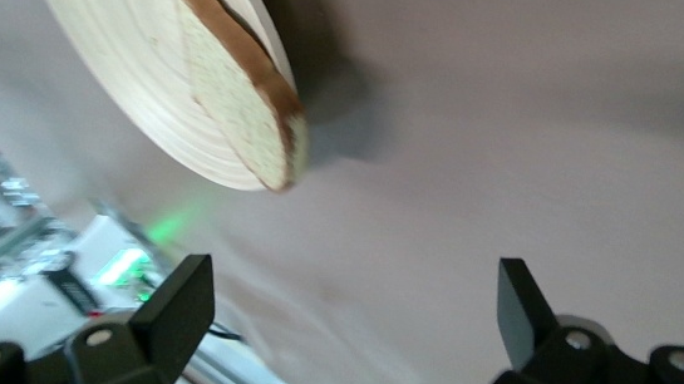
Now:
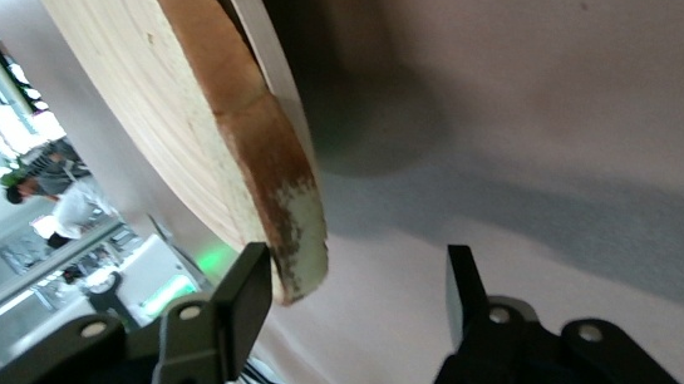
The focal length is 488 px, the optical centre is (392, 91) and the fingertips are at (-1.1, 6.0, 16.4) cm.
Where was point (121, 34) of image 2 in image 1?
[125, 39]
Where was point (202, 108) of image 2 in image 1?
[234, 82]
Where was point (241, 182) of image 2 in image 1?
[268, 118]
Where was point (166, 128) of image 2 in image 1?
[161, 106]
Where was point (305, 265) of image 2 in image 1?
[298, 161]
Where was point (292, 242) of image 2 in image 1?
[294, 146]
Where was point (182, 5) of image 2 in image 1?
[220, 26]
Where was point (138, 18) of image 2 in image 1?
[144, 27]
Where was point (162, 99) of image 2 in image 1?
[159, 85]
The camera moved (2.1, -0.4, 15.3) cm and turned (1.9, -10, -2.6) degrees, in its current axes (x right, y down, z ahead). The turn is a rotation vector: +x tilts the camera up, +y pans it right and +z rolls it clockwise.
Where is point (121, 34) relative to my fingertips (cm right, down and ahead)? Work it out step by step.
Same point in image 1: (125, 39)
Lens distortion: small
Corrected for the turn = (125, 39) rotated by (-1.9, 10, 2.6) degrees = (230, 49)
Disparity in x = 230 - 121 = 109 px
Pixels from centre = 230 - 392 = -162 px
Depth = (focal length × move right - pixels from centre × move ahead) / disparity = (488 × 2.1 - (-162) × 15.3) / 109 = (1024.8 - (-2478.6)) / 109 = 3503.4 / 109 = 32.1 cm
Right of the camera ≈ -18.0 cm
Down from the camera ≈ -3.8 cm
From the fingertips = (right, down, depth) - fingertips = (-18.0, -3.8, 32.1) - (-1.1, 6.0, 16.4) = (-16.9, -9.8, 15.7) cm
If I closed now, would that point be between the fingertips? no
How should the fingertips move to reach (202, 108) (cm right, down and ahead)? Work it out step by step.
Same point in image 1: (234, 82)
Lens distortion: small
Corrected for the turn = (234, 82) rotated by (-1.9, 10, 2.6) degrees = (324, 93)
Disparity in x = 324 - 202 = 122 px
Pixels from centre = 324 - 392 = -68 px
Depth = (focal length × move right - pixels from centre × move ahead) / disparity = (488 × 2.1 - (-68) × 15.3) / 122 = (1024.8 - (-1040.4)) / 122 = 2065.2 / 122 = 16.9 cm
Right of the camera = (x - centre x) × depth / focal length = (202 - 392) × 16.9 / 488 = -6.6 cm
Down from the camera = (y - centre y) × depth / focal length = (108 - 91) × 16.9 / 488 = 0.6 cm
From the fingertips = (right, down, depth) - fingertips = (-6.6, 0.6, 16.9) - (-1.1, 6.0, 16.4) = (-5.5, -5.4, 0.5) cm
If I closed now, would that point be between the fingertips? no
